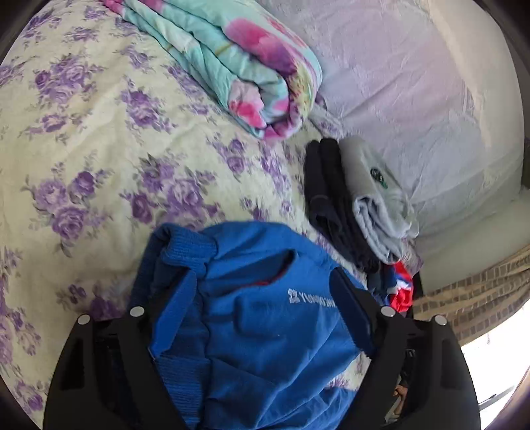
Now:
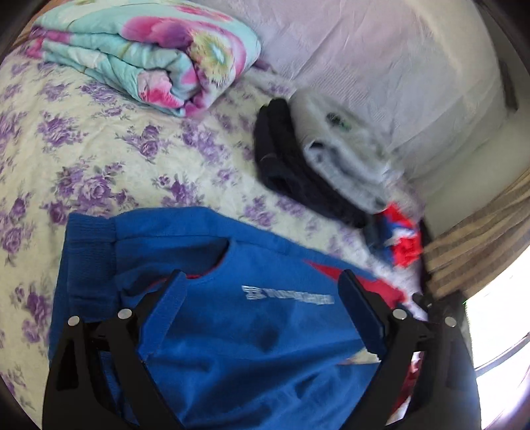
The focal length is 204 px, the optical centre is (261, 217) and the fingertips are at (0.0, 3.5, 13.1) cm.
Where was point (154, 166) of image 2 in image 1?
[240, 185]
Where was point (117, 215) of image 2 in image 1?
[208, 228]
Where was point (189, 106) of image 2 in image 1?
[270, 131]
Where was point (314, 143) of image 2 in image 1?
[363, 198]
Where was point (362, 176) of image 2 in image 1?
[389, 232]
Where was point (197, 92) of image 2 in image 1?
[281, 119]
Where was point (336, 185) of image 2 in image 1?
[367, 234]
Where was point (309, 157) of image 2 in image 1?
[355, 207]
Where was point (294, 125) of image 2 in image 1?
[346, 173]
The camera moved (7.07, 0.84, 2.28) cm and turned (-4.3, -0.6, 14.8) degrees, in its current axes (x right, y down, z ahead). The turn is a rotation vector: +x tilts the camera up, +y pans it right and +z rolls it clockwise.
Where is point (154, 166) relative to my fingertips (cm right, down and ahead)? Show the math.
In image 1: (240, 185)
Lens distortion: too large to triangulate
Estimated depth ≈ 16.1 cm
Right of the camera ≈ -9.6 cm
Down from the camera ≈ -4.6 cm
Offset = (right, down, depth) - fingertips = (-9.6, -4.6, 16.1) - (0.0, 3.5, 13.1) = (-9.6, -8.1, 3.0) cm
Between the fingers? no
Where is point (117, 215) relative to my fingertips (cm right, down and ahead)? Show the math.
In image 1: (208, 228)
Lens distortion: too large to triangulate
Estimated depth ≈ 11.2 cm
Right of the camera ≈ -9.7 cm
Down from the camera ≈ -0.1 cm
Offset = (right, down, depth) - fingertips = (-9.7, -0.1, 11.2) - (0.0, 3.5, 13.1) = (-9.7, -3.6, -1.9) cm
Between the fingers? no
